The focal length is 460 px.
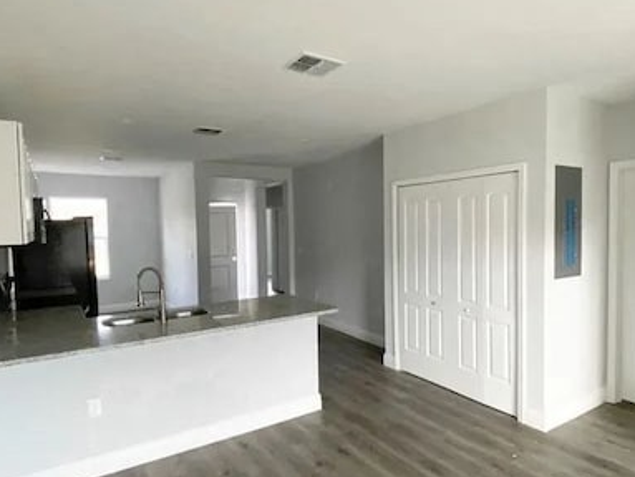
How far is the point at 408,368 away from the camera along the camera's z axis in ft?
15.5

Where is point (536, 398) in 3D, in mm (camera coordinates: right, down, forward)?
(1692, 1230, 3355)

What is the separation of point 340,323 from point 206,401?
343 centimetres

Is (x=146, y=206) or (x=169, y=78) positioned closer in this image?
(x=169, y=78)

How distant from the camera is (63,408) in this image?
9.85 feet

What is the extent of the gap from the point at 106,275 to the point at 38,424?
20.9 ft

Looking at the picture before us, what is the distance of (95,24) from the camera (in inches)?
91.1

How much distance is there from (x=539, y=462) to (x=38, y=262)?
16.9 feet

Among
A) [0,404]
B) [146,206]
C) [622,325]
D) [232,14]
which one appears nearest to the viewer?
[232,14]

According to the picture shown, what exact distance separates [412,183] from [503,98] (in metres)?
1.25

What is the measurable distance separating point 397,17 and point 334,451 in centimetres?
276

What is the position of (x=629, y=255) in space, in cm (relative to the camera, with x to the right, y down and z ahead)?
(267, 15, 366)

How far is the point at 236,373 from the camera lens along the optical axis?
11.7 ft

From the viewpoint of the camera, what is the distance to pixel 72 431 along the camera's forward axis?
9.93 ft

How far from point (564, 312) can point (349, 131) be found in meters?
2.66

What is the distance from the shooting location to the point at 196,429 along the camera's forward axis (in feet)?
11.2

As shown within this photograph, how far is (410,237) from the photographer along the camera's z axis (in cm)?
460

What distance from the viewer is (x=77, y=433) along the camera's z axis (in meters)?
3.04

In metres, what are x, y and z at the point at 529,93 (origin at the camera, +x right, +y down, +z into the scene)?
(1.61, -1.09, 3.33)

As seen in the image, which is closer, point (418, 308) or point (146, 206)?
point (418, 308)

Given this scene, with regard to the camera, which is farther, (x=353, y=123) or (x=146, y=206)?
(x=146, y=206)

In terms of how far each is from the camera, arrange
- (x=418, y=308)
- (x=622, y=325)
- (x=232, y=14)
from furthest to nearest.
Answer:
(x=418, y=308) > (x=622, y=325) > (x=232, y=14)

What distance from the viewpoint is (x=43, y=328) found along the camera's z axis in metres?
3.33
